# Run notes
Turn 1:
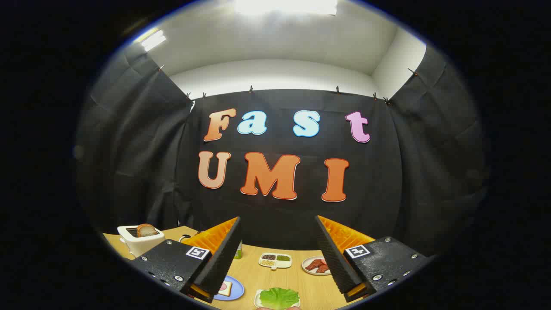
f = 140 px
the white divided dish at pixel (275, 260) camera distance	53 cm
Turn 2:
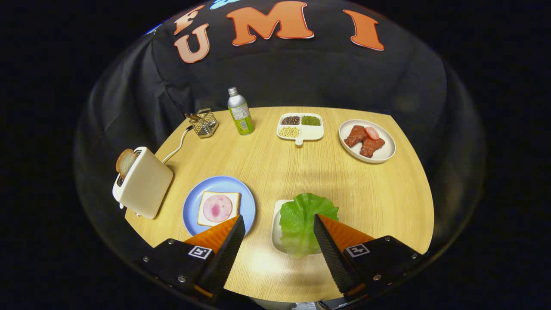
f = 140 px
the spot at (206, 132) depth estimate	52 cm
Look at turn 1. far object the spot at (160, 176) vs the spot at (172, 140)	the spot at (172, 140)
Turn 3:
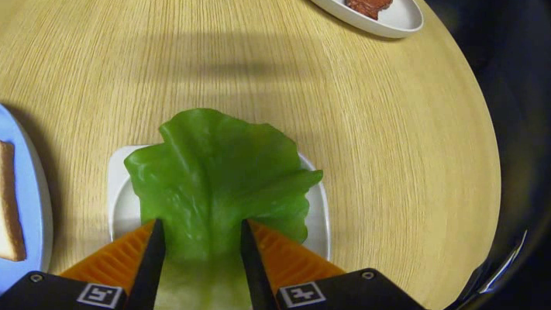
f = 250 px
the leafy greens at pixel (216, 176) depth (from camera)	15 cm
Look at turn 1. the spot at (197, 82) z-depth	152 cm
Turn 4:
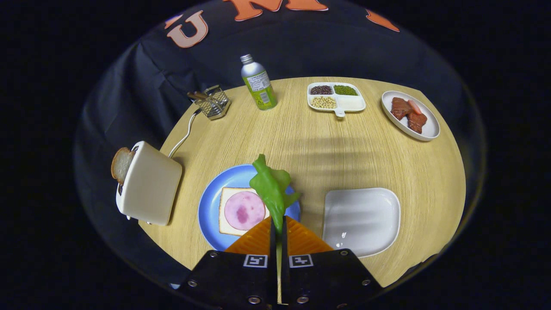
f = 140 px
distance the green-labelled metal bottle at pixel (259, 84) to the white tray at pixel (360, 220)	40 cm
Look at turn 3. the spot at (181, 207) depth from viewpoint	14 cm
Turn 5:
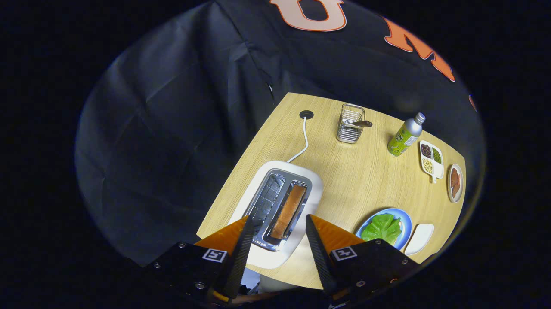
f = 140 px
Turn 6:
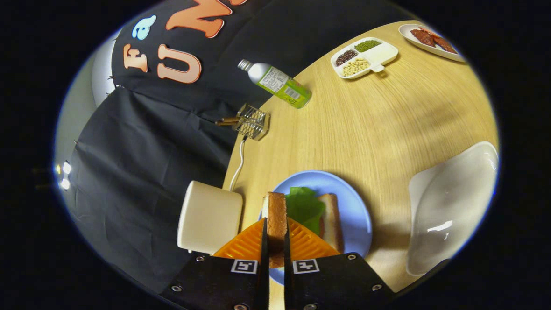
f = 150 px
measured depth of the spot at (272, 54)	48 cm
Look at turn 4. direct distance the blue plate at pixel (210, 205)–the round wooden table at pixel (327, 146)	28 cm
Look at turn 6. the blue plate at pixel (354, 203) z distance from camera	15 cm
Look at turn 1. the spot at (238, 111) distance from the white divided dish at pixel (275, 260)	126 cm
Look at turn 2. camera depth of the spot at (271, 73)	54 cm
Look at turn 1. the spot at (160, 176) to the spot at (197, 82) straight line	164 cm
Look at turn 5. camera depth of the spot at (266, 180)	25 cm
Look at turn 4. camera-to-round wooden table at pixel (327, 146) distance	28 cm
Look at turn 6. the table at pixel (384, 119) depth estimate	17 cm
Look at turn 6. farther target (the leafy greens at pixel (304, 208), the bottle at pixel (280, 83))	the bottle
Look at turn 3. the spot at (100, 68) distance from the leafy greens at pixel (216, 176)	15 cm
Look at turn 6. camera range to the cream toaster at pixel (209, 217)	32 cm
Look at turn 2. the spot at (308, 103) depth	64 cm
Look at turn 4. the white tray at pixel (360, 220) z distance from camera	19 cm
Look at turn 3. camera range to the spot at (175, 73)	18 cm
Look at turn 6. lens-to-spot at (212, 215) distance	33 cm
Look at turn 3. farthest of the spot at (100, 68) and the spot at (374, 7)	the spot at (374, 7)
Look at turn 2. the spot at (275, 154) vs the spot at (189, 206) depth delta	12 cm
